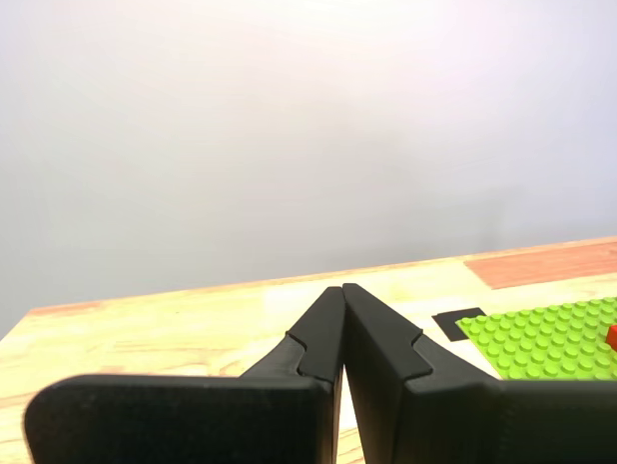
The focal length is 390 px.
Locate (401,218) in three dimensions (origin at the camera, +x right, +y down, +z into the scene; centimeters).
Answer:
(25.7, -3.7, 108.7)

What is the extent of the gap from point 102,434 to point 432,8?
1.076 metres

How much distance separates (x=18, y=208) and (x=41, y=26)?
0.415 m

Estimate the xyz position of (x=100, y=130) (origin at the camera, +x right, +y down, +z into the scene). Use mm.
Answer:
(-480, -234, 893)

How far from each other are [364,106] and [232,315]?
0.696 m

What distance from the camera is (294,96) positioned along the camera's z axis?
93.3 centimetres

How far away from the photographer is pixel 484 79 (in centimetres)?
98.5

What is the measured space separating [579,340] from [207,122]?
82.7cm

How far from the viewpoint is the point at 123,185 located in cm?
94.1

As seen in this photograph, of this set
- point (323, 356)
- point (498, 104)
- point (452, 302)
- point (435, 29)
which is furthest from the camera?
point (498, 104)

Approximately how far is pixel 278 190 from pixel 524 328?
28.09 inches

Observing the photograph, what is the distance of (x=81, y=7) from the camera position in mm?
812

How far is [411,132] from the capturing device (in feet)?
3.301

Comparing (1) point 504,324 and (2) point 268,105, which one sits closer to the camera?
(1) point 504,324

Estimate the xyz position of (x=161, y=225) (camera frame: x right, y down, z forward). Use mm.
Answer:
(-372, -16, 987)

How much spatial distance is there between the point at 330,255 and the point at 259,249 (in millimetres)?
200

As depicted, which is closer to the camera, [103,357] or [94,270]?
[103,357]

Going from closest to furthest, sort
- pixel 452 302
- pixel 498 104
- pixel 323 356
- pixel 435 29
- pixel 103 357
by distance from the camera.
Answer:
pixel 323 356
pixel 103 357
pixel 452 302
pixel 435 29
pixel 498 104

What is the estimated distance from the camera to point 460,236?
113.5 cm

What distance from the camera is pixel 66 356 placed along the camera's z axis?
1.295 feet

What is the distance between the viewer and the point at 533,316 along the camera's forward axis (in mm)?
406

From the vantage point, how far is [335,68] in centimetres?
92.6
